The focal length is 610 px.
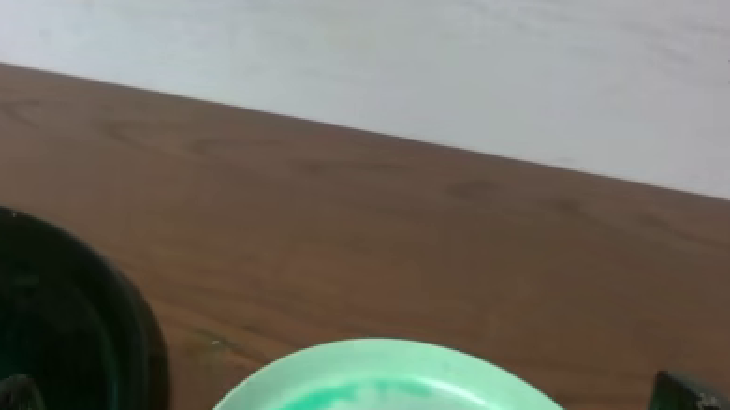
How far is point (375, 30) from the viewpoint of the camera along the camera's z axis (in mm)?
576

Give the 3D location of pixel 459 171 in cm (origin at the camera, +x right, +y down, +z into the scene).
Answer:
(8.7, -3.2, 57.3)

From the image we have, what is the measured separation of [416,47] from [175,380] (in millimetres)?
387

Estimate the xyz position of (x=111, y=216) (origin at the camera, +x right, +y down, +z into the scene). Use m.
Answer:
(-0.187, 0.008, 0.437)

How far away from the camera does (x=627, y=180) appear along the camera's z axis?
603 millimetres

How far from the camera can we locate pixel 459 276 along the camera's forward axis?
0.430 meters

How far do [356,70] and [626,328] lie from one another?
339 millimetres

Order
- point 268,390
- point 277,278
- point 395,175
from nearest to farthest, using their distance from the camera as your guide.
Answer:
point 268,390 → point 277,278 → point 395,175

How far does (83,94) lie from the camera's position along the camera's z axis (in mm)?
618

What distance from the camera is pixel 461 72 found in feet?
1.908

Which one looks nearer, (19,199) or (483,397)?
(483,397)

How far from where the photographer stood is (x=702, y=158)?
58.1 centimetres

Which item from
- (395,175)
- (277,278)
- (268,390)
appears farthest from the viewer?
(395,175)

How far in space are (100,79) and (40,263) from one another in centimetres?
34.9

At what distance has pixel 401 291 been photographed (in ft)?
1.332

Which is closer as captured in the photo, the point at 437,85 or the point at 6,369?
the point at 6,369

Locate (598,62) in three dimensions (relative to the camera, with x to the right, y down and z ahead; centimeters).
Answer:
(20.9, -12.8, 55.6)

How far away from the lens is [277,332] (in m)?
0.356

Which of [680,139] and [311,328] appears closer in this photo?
[311,328]

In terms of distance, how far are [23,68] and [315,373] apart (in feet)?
1.823

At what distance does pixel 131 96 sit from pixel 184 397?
41.7 centimetres

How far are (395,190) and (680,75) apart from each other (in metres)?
0.273

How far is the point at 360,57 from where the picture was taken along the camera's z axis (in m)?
0.591
